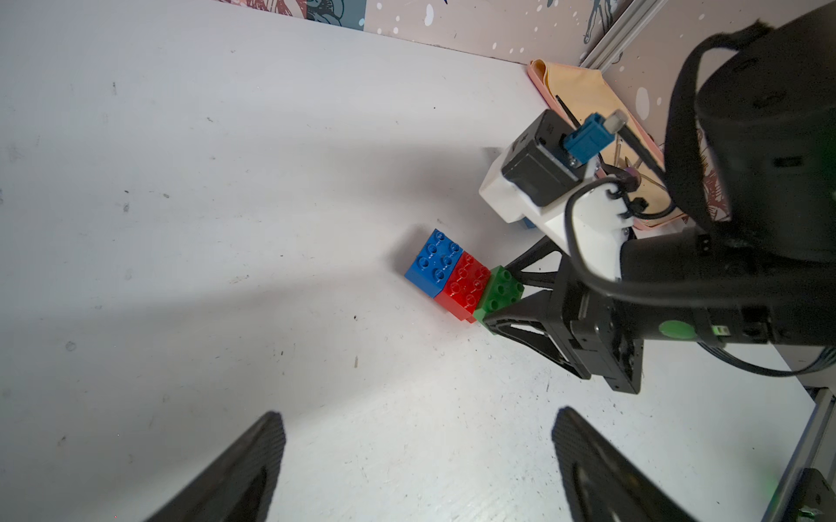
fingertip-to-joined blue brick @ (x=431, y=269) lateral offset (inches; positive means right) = 0.5
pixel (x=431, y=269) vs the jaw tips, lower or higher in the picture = higher
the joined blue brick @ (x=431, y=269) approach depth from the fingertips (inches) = 6.4
